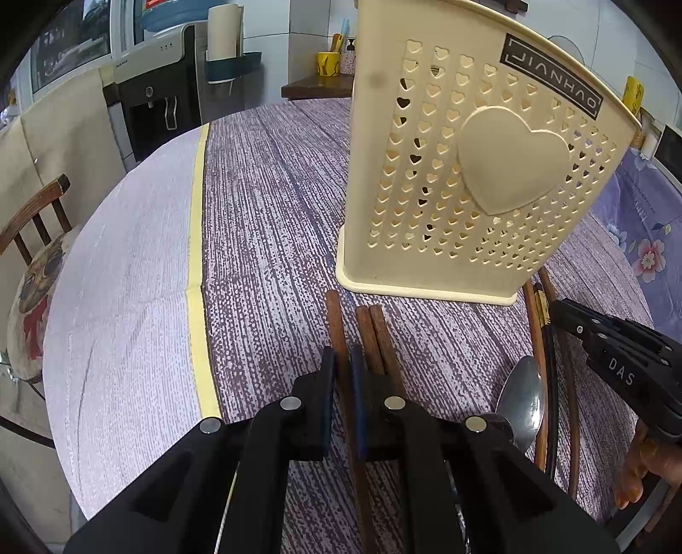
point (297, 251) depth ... 17.0 cm.
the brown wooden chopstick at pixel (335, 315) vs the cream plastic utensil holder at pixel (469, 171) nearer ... The cream plastic utensil holder.
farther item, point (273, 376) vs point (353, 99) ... Point (273, 376).
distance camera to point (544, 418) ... 10.4 cm.
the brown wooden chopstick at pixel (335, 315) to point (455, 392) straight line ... 7.8 cm.
